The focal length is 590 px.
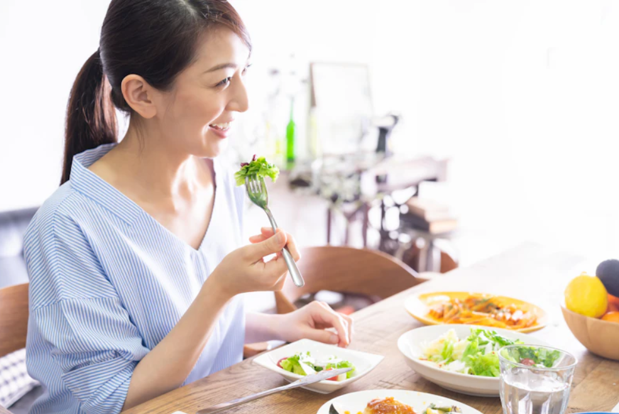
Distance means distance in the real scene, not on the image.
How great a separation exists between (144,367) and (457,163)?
4538 millimetres

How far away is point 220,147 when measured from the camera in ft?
4.03

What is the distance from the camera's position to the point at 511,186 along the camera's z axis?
5121 mm

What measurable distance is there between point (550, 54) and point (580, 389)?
4315 mm

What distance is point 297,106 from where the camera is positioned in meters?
3.58

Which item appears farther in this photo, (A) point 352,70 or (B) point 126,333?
(A) point 352,70

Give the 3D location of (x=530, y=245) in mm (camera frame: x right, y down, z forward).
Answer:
(778, 137, 2082)

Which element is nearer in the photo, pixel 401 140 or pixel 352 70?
pixel 352 70

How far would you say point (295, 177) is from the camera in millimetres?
3266

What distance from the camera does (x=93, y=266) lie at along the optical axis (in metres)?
1.08

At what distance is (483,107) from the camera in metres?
5.04

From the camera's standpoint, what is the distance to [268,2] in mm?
3262

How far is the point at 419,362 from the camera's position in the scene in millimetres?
982

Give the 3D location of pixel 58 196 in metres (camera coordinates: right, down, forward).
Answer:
(-0.49, -0.02, 1.15)

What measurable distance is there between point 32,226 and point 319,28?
9.52 ft

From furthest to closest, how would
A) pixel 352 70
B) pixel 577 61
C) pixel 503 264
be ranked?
pixel 577 61
pixel 352 70
pixel 503 264

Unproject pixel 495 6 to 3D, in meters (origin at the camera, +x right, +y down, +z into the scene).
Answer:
(1.54, -1.65, 4.87)

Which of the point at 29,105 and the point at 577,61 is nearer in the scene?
the point at 29,105

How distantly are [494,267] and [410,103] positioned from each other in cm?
339

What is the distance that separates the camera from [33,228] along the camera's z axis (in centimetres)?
112

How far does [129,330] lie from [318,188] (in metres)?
2.21

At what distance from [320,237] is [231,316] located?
2566 mm

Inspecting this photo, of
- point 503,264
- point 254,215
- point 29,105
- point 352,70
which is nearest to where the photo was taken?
point 503,264
